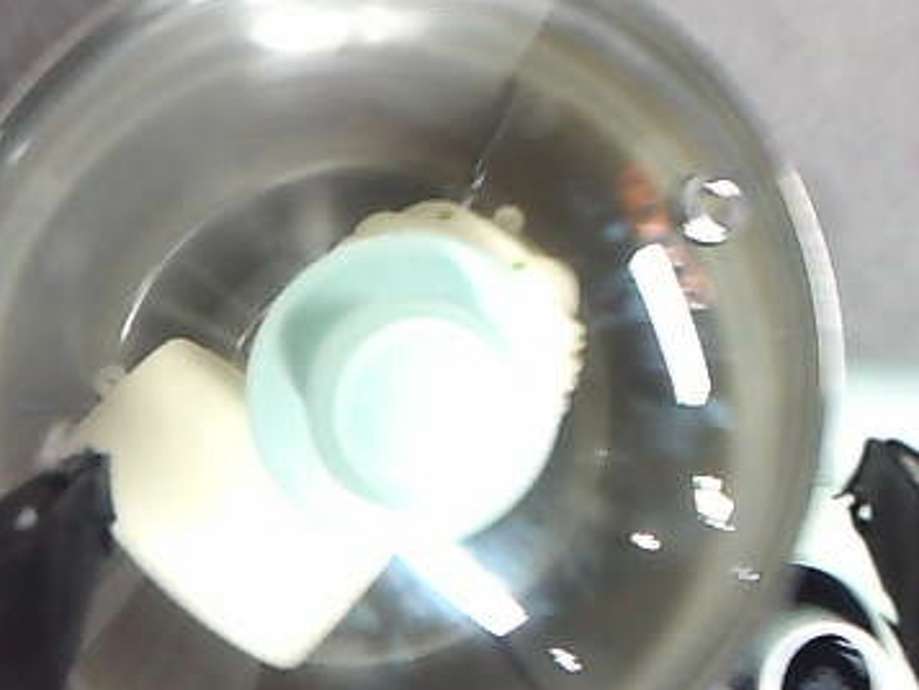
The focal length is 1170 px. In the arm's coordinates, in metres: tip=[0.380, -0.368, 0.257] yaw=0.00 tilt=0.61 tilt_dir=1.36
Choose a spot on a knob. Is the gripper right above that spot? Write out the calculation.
Knob: pixel (420, 382)
Spot straight below the gripper: (456, 482)
Offset right in the picture ≈ -0.006 m
Offset up in the picture ≈ 0.014 m
Picture right, in the arm's axes = (cos(yaw), sin(yaw)) = (cos(0.00), sin(0.00)) = (1.000, 0.000)
Picture up, in the arm's axes = (-sin(yaw), cos(yaw)) = (0.000, 1.000)
Move = offset right × picture right + offset up × picture up = -0.006 × (1.000, 0.000) + 0.014 × (0.000, 1.000) = (-0.006, 0.014) m
New position = tip + move = (0.380, -0.368) + (-0.006, 0.014) = (0.374, -0.354) m
Length of the move = √((-0.006)² + 0.014²) = 0.015 m
Lined up (within 0.02 m)? 0.015 < 0.02, so yes
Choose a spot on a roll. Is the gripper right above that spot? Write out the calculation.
Roll: pixel (202, 500)
Spot straight below the gripper: (456, 482)
Offset right in the picture ≈ -0.040 m
Offset up in the picture ≈ -0.003 m
Picture right, in the arm's axes = (cos(yaw), sin(yaw)) = (cos(0.00), sin(0.00)) = (1.000, 0.000)
Picture up, in the arm's axes = (-sin(yaw), cos(yaw)) = (0.000, 1.000)
Move = offset right × picture right + offset up × picture up = -0.040 × (1.000, 0.000) + (-0.003) × (0.000, 1.000) = (-0.040, -0.003) m
New position = tip + move = (0.380, -0.368) + (-0.040, -0.003) = (0.340, -0.371) m
Length of the move = √((-0.040)² + (-0.003)²) = 0.040 m
Lined up (within 0.02 m)? 0.040 ≥ 0.02, so no
